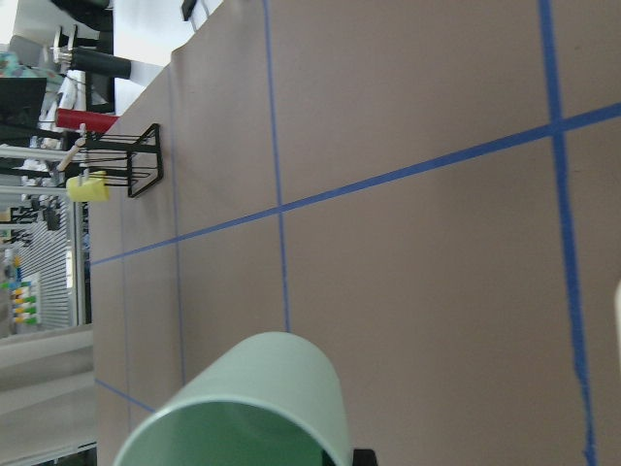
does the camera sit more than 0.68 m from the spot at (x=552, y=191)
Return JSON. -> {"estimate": false}
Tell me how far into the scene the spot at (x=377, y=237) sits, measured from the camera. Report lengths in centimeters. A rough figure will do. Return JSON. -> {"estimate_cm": 51}
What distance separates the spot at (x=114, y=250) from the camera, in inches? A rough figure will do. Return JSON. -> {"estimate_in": 54}
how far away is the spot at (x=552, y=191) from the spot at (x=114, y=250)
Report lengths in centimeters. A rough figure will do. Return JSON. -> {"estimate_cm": 128}
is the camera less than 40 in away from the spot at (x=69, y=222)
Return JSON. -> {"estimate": false}
